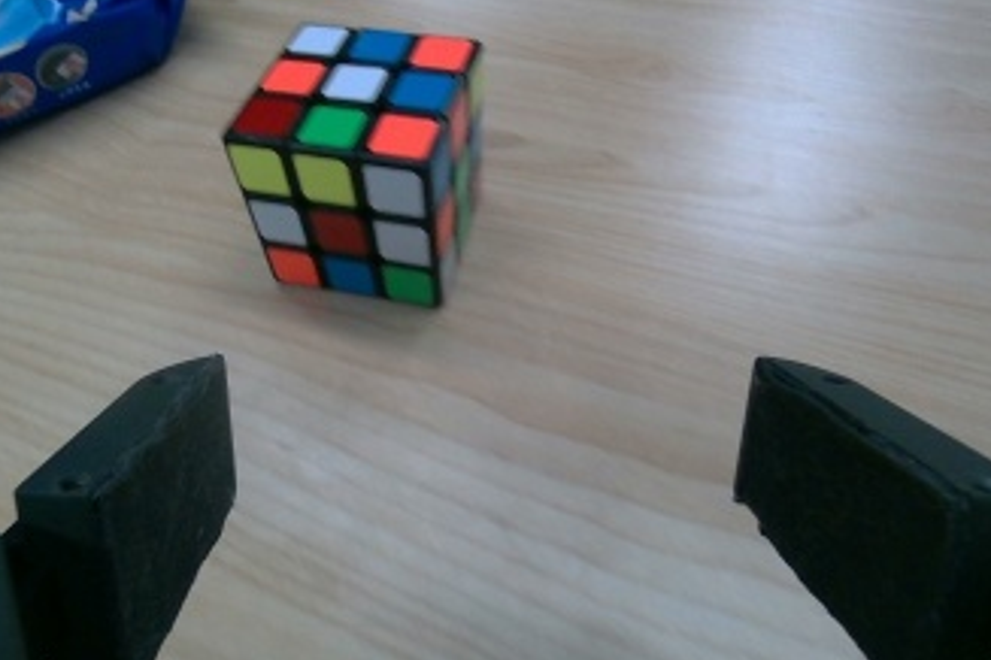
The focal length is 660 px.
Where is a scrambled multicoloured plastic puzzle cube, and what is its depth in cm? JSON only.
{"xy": [356, 131], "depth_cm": 16.6}
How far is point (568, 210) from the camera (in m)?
0.223
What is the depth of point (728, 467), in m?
0.167
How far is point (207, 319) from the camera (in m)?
0.206
